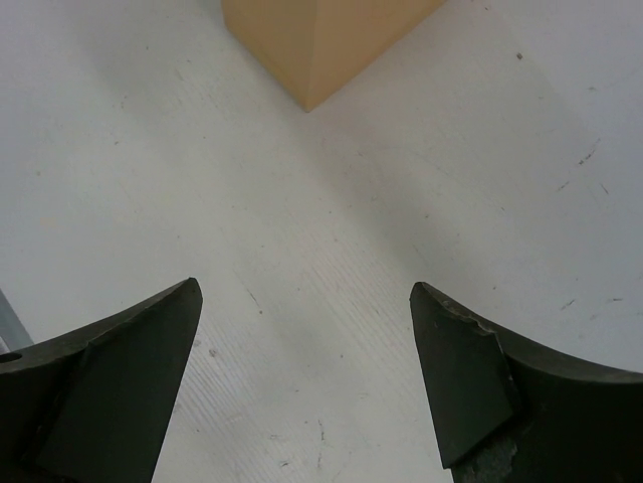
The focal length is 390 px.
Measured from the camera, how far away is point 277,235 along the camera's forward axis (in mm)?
321

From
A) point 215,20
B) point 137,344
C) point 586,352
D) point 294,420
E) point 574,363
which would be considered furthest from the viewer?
point 215,20

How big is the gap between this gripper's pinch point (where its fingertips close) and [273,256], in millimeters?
172

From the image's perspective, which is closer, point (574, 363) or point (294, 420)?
point (574, 363)

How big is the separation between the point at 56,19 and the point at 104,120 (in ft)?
0.337

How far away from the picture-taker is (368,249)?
324mm

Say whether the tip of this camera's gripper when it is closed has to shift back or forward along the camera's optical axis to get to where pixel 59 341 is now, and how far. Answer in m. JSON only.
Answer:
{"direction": "back", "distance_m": 0.061}

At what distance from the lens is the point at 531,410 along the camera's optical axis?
6.6 cm

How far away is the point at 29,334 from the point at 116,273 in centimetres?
7.7

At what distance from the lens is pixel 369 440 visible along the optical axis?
302mm

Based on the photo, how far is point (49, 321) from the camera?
0.299 metres

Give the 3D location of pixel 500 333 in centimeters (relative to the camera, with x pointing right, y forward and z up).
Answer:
(4.3, 9.4, -2.1)

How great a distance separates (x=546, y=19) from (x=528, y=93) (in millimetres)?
79

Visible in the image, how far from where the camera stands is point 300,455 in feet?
0.973

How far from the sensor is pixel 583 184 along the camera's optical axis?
347 mm

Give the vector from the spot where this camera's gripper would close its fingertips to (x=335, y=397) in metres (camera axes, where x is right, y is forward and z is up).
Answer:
(0.017, 0.155, -0.100)

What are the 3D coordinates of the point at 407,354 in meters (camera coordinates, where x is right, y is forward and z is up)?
(0.068, 0.314, -0.085)

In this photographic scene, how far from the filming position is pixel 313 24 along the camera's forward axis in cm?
23.4

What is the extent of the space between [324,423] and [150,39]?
0.352 metres

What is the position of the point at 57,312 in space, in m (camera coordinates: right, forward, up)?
(-0.204, 0.300, -0.050)

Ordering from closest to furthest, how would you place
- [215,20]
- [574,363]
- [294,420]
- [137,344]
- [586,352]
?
[574,363], [137,344], [294,420], [586,352], [215,20]

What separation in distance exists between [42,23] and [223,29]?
0.153 metres

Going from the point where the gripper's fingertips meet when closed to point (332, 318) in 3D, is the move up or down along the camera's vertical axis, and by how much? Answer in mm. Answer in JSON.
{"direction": "down", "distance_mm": 40}

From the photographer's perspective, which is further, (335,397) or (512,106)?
(512,106)

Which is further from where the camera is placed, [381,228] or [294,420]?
[381,228]

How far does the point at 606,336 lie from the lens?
328 millimetres

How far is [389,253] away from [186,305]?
0.711 ft
